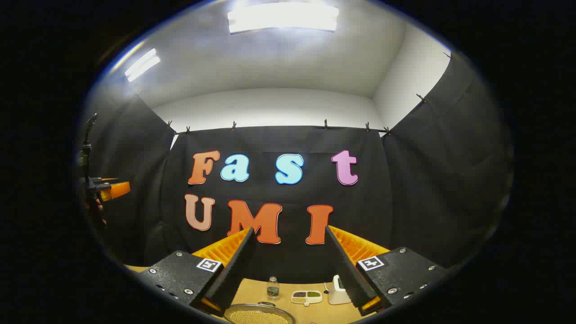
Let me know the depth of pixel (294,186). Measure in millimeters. 759 mm
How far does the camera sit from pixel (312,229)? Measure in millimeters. 670 mm
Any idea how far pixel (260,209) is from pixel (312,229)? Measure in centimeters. 29.4 cm
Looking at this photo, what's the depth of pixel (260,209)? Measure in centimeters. 70.4 cm
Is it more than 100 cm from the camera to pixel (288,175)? No
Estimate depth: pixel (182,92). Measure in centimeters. 149.3 cm
